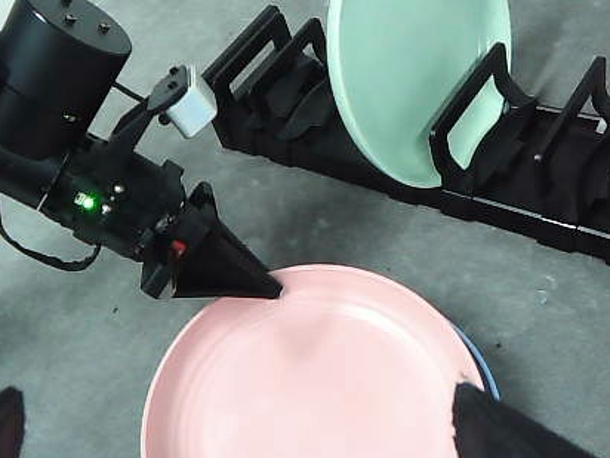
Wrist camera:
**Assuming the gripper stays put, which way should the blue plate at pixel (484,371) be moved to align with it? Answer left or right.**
left

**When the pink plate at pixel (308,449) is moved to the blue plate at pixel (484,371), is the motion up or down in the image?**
up

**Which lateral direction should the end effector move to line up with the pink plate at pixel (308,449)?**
right

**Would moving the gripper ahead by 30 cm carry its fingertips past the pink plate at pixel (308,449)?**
yep

